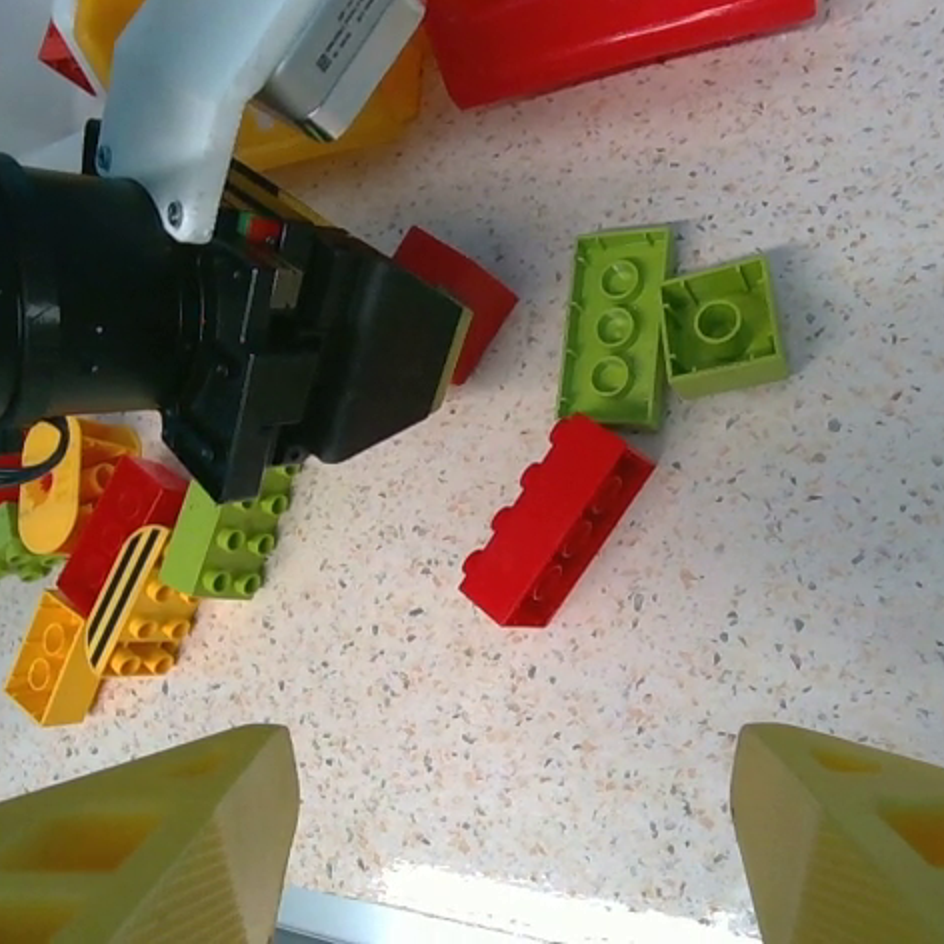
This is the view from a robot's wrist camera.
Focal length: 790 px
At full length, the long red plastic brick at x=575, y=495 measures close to 6.3 cm.
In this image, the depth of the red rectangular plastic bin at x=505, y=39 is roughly 25.3 cm.
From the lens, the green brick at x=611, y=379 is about 25.0 cm away.
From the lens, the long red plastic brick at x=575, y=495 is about 22.3 cm away.
